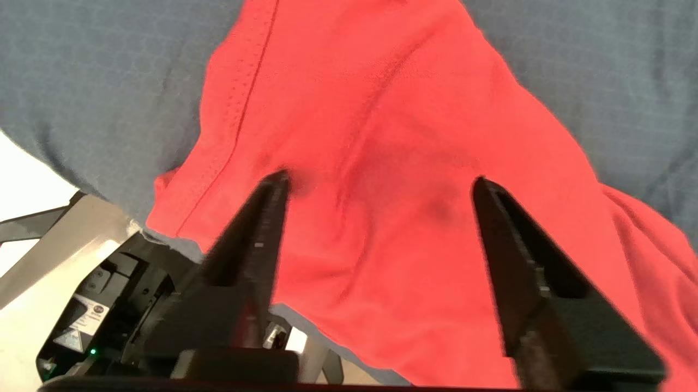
**Question:** Tell me how far into the scene the red cloth located at (381, 109) sits, measured from the camera. [m]
**Answer:** Around 0.131 metres.

